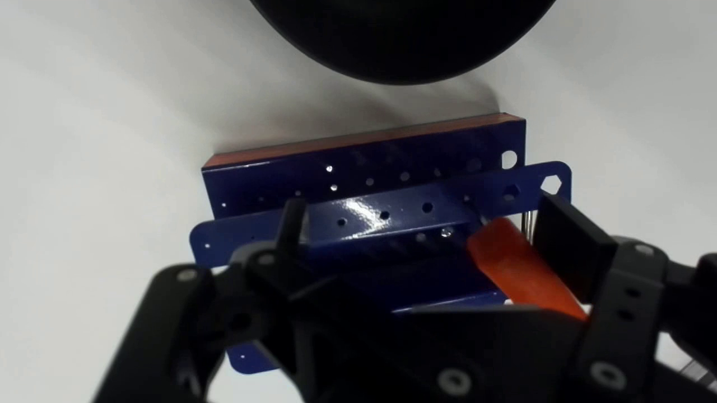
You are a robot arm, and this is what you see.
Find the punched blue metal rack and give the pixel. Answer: [404, 209]
